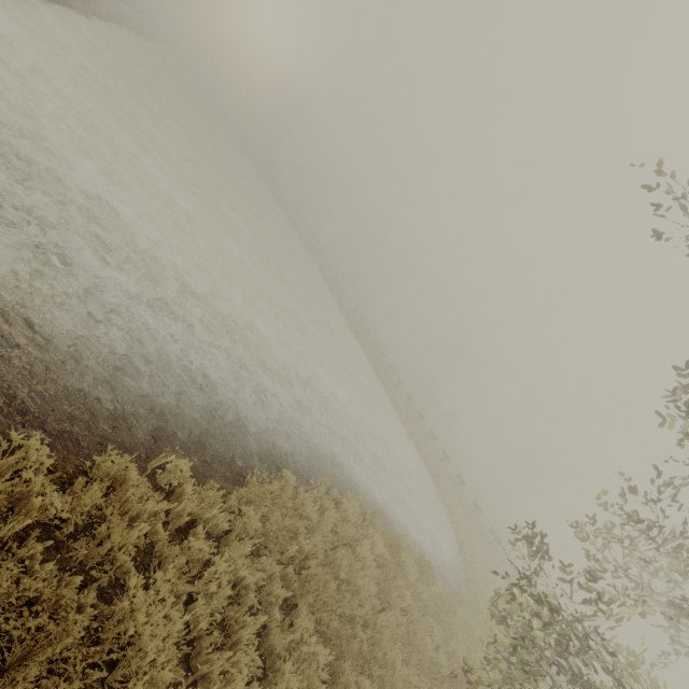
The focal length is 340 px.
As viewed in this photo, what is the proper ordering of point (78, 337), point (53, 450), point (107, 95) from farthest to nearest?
point (107, 95) > point (78, 337) > point (53, 450)

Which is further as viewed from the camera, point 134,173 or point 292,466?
point 134,173

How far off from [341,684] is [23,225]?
8.45 metres

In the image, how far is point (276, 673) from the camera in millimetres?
4137

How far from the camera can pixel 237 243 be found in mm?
18047

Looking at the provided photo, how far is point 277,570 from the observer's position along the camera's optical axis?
5238 millimetres

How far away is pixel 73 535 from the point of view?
3.48 meters

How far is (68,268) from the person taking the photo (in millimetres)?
5926

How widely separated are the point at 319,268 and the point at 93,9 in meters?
27.1

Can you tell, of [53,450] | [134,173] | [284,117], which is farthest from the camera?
[284,117]

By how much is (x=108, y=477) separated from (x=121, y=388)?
1596 millimetres

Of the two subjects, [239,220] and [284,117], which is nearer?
[239,220]

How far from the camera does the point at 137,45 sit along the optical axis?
30.8 m

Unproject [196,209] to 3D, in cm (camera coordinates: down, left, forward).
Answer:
(-617, 676, 1573)

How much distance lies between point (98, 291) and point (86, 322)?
3.35 feet

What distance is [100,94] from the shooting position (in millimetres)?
14500

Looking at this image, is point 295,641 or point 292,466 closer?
point 295,641

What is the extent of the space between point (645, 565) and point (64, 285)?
493 inches

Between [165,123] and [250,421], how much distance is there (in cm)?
2290
